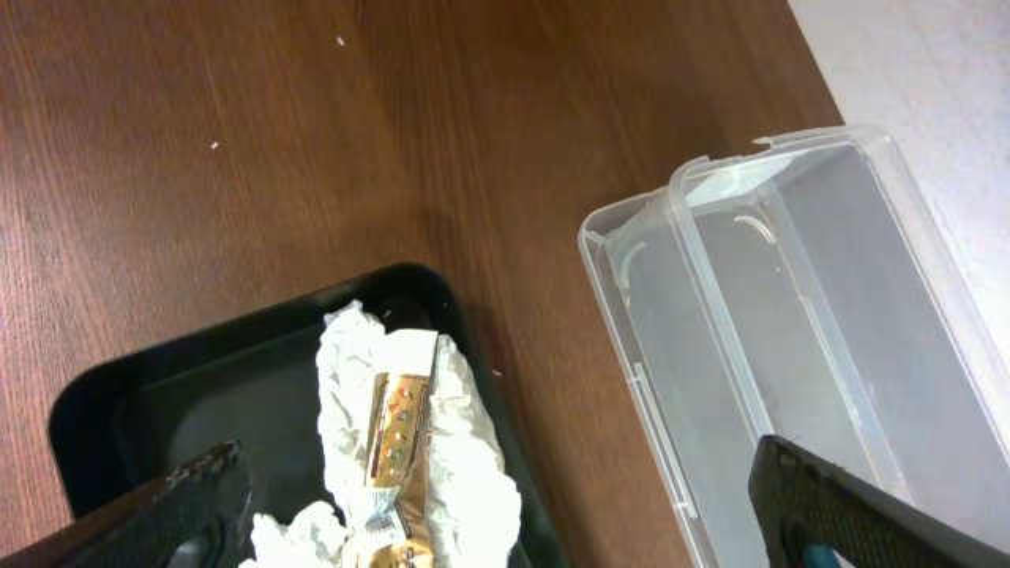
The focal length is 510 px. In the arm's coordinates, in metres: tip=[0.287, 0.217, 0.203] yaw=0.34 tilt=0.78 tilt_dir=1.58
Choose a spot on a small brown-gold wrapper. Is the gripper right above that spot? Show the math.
Small brown-gold wrapper: pixel (396, 434)
Where the gripper would land: (395, 442)
Offset right in the image ≈ 0.000 m
Offset up in the image ≈ 0.004 m
Image right, in the arm's axes = (cos(yaw), sin(yaw)) = (cos(0.34), sin(0.34)) = (0.943, 0.333)
Image up, in the arm's axes = (-sin(yaw), cos(yaw)) = (-0.333, 0.943)
Move = offset right × image right + offset up × image up = 0.000 × (0.943, 0.333) + 0.004 × (-0.333, 0.943) = (-0.001, 0.004) m
Target = tip + move = (0.287, 0.217) + (-0.001, 0.004) = (0.286, 0.221) m
Distance to move = √((-0.001)² + 0.004²) = 0.004 m
Lined up (within 0.02 m)? 0.004 < 0.02, so yes
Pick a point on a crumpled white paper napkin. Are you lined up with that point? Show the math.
Crumpled white paper napkin: pixel (466, 459)
Where the gripper would land: (395, 442)
Offset right in the image ≈ 0.039 m
Offset up in the image ≈ -0.010 m
Image right, in the arm's axes = (cos(yaw), sin(yaw)) = (cos(0.34), sin(0.34)) = (0.943, 0.333)
Image up, in the arm's axes = (-sin(yaw), cos(yaw)) = (-0.333, 0.943)
Move = offset right × image right + offset up × image up = 0.039 × (0.943, 0.333) + (-0.010) × (-0.333, 0.943) = (0.040, 0.004) m
Target = tip + move = (0.287, 0.217) + (0.040, 0.004) = (0.327, 0.221) m
Distance to move = √(0.040² + 0.004²) = 0.040 m
Lined up (within 0.02 m)? 0.040 ≥ 0.02, so no
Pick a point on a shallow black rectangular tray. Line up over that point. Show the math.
Shallow black rectangular tray: pixel (175, 396)
Where the gripper would land: (395, 442)
Offset right in the image ≈ -0.109 m
Offset up in the image ≈ 0.021 m
Image right, in the arm's axes = (cos(yaw), sin(yaw)) = (cos(0.34), sin(0.34)) = (0.943, 0.333)
Image up, in the arm's axes = (-sin(yaw), cos(yaw)) = (-0.333, 0.943)
Move = offset right × image right + offset up × image up = -0.109 × (0.943, 0.333) + 0.021 × (-0.333, 0.943) = (-0.110, -0.016) m
Target = tip + move = (0.287, 0.217) + (-0.110, -0.016) = (0.177, 0.201) m
Distance to move = √((-0.110)² + (-0.016)²) = 0.111 m
Already lined up (within 0.02 m)? 0.111 ≥ 0.02, so no
